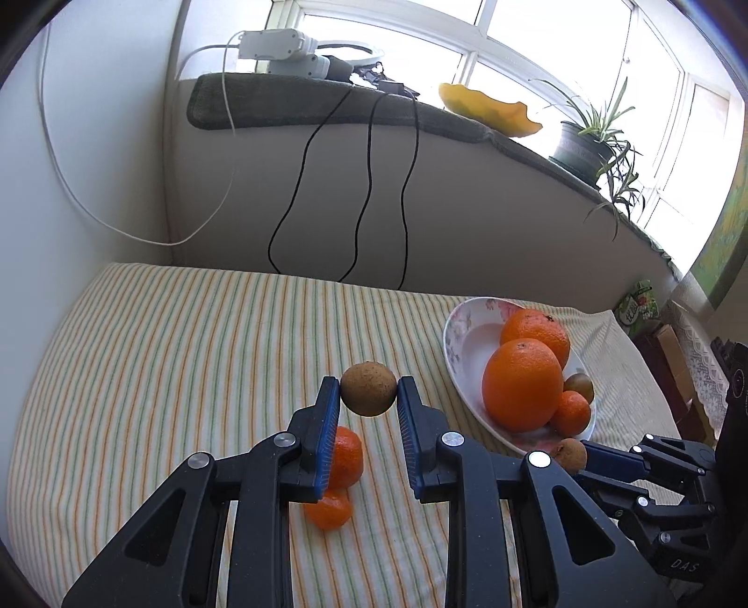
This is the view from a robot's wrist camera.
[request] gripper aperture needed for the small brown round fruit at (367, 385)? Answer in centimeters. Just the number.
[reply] 2.3
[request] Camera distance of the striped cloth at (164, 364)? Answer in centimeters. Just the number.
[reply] 17.1
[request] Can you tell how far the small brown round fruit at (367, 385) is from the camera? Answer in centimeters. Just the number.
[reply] 11.2
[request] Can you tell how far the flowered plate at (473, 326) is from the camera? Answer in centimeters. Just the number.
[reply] 25.7
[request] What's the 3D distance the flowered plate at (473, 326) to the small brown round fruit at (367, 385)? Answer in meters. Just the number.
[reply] 0.176
